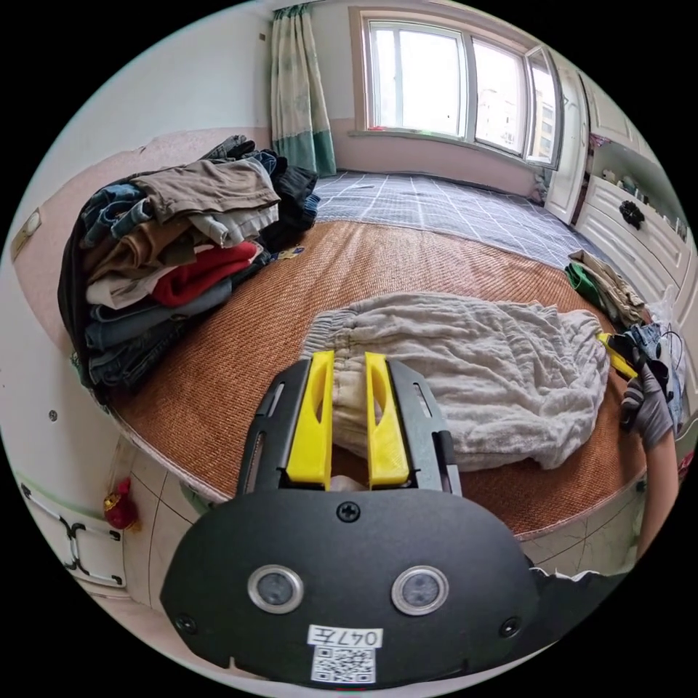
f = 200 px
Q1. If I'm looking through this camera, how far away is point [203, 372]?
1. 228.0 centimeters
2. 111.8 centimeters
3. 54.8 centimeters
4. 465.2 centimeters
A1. 3. 54.8 centimeters

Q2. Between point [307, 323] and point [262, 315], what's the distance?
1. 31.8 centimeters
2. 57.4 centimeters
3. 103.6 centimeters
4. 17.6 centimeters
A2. 4. 17.6 centimeters

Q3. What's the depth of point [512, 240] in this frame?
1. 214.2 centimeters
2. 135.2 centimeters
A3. 2. 135.2 centimeters

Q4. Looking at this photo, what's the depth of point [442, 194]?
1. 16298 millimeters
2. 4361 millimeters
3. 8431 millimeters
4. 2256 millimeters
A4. 4. 2256 millimeters

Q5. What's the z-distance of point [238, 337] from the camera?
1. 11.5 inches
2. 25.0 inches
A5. 2. 25.0 inches

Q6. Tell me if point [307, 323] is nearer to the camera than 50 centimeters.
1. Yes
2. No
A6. 2. No

